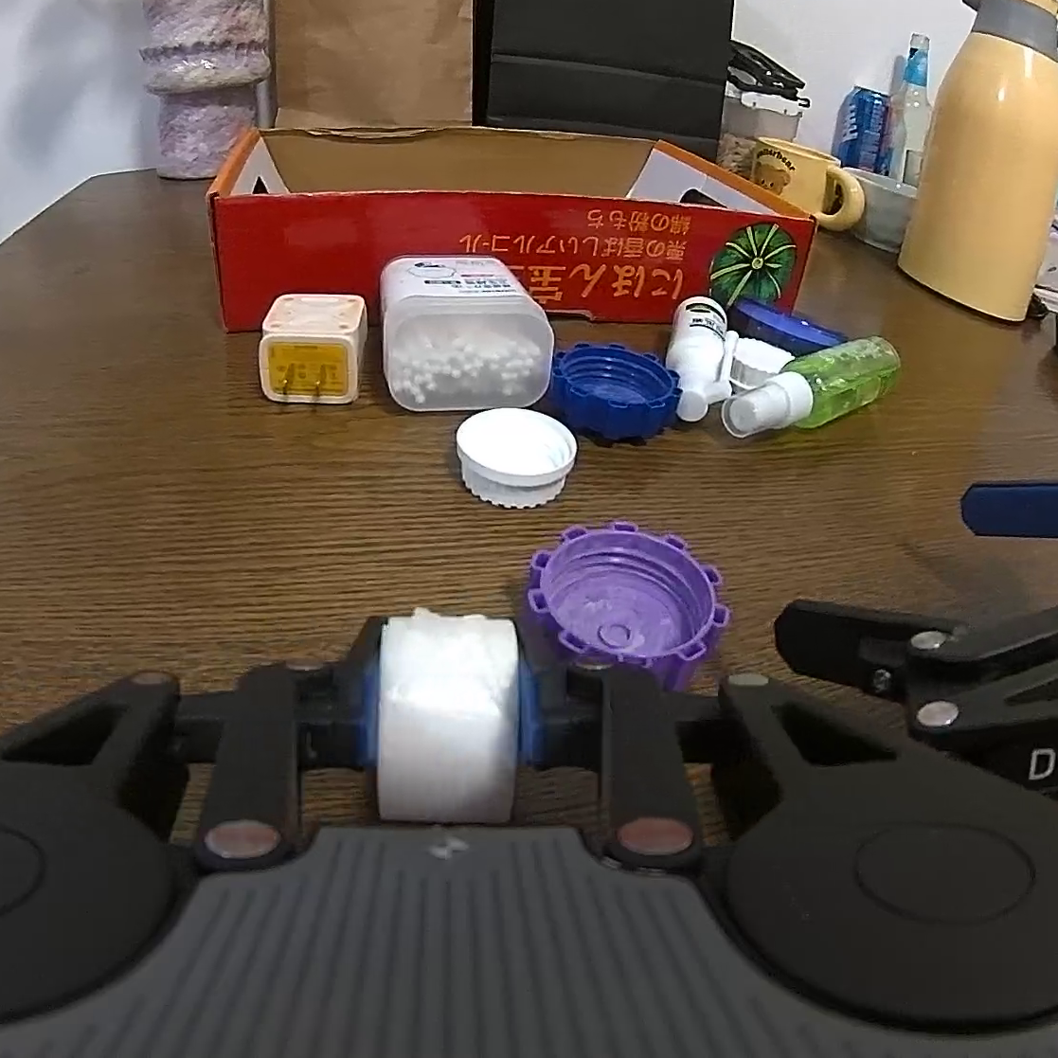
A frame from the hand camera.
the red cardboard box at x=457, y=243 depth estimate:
13.2in
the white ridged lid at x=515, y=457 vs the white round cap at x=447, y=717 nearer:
the white round cap
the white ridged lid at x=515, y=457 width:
1.6in
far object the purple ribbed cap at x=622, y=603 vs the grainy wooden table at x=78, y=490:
the grainy wooden table
